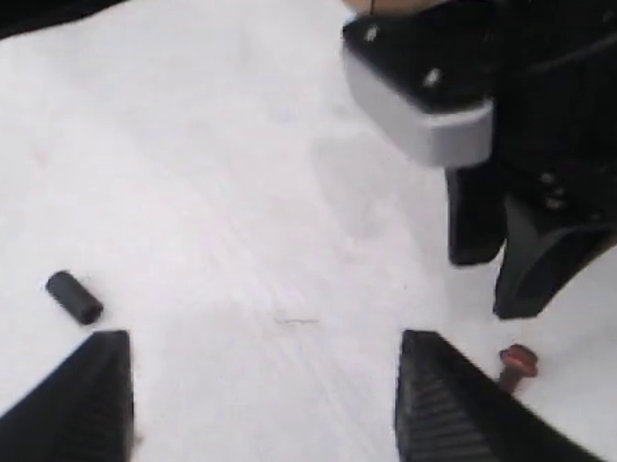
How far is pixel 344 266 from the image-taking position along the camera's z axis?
41.7cm

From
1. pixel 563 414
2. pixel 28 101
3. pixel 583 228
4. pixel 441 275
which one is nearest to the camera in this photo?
pixel 583 228

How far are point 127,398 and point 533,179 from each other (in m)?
0.195

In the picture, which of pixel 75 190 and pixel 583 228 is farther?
pixel 75 190

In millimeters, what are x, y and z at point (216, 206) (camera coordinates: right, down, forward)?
(-60, -16, 444)

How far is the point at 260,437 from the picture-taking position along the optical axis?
1.178ft

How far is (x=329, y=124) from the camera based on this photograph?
1.586 feet

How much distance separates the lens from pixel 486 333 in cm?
39.0

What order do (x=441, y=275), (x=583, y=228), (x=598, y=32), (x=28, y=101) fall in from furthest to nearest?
(x=28, y=101)
(x=441, y=275)
(x=583, y=228)
(x=598, y=32)

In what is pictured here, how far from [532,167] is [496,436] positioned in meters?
0.191

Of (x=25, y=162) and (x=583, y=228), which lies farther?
(x=25, y=162)

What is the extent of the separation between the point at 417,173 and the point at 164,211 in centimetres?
16.9

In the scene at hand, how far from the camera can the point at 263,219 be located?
43.8 cm

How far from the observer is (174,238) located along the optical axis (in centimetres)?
43.0

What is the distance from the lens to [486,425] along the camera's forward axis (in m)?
0.088

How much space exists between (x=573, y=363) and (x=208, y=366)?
19.6 cm

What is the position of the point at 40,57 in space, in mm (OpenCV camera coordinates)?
(-217, -141, 533)

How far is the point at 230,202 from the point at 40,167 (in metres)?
0.142

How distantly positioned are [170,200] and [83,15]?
0.241 m

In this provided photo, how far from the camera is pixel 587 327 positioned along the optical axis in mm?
391

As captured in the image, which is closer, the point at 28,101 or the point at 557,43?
the point at 557,43

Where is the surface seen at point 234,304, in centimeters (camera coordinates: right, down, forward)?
(-4.4, 4.4, 40.3)

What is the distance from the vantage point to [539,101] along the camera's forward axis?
0.785 ft
